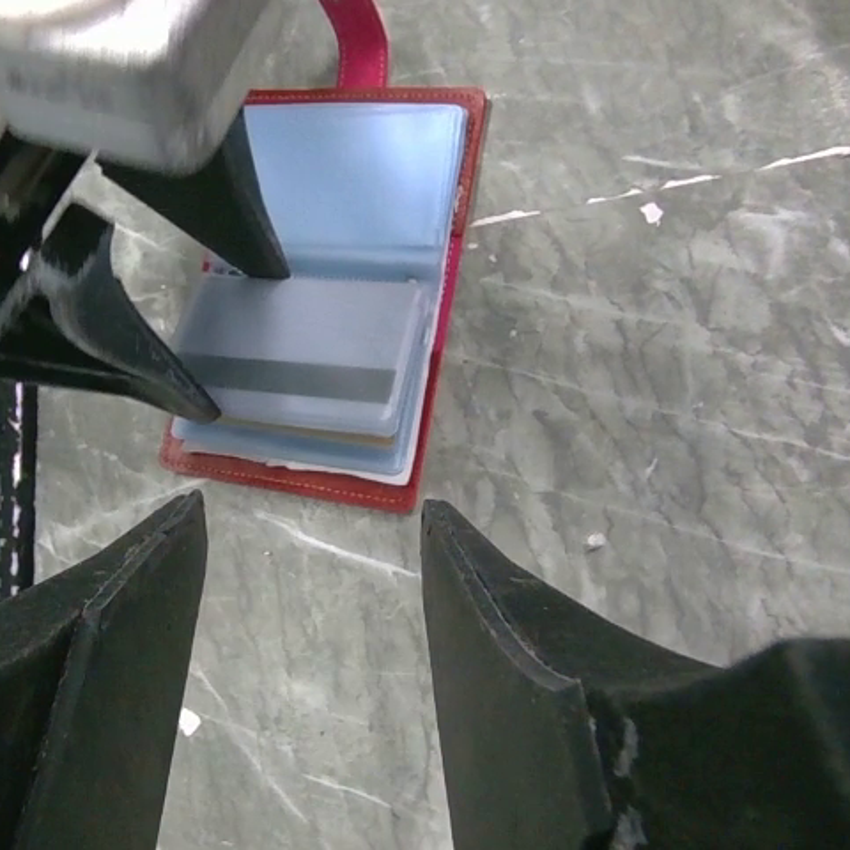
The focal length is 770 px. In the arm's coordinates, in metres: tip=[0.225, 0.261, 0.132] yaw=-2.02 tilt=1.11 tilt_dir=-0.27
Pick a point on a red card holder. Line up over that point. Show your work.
Red card holder: pixel (321, 486)
Where the gripper would land: (447, 546)
Error right in the image: about -0.045 m
Error up in the image: about 0.022 m
Image right, in the arm's axes = (cos(yaw), sin(yaw)) = (cos(-2.02), sin(-2.02)) = (-0.434, -0.901)
Image up, in the arm's axes = (-sin(yaw), cos(yaw)) = (0.901, -0.434)
Move = error right * image right + error up * image up = -0.045 * (-0.434, -0.901) + 0.022 * (0.901, -0.434) = (0.039, 0.031) m
New position = tip + move = (0.225, 0.261) + (0.039, 0.031) = (0.264, 0.292) m
Length of the move = sqrt(0.039^2 + 0.031^2) = 0.050 m
Lined up before moving (within 0.02 m)? 0.050 >= 0.02, so no
